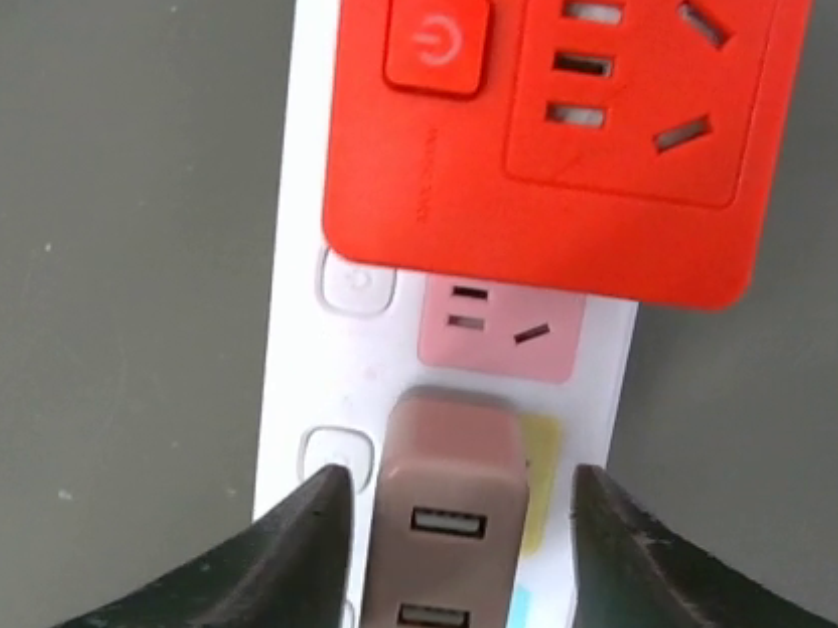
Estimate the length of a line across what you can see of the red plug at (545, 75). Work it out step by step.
Actual span ≈ 5.8 cm
Edge pixels: (339, 58), (788, 97)
Span in the image = √((788 - 339)² + (97 - 58)²) = 451 px
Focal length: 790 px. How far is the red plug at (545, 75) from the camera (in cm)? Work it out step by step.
Distance = focal length · actual span / span in the image = 790 · 5.8 / 451 = 10.2 cm
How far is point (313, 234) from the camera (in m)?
0.17
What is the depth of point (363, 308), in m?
0.17
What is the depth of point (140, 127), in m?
0.19
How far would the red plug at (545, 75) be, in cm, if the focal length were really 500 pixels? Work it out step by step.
Distance = focal length · actual span / span in the image = 500 · 5.8 / 451 = 6.4 cm
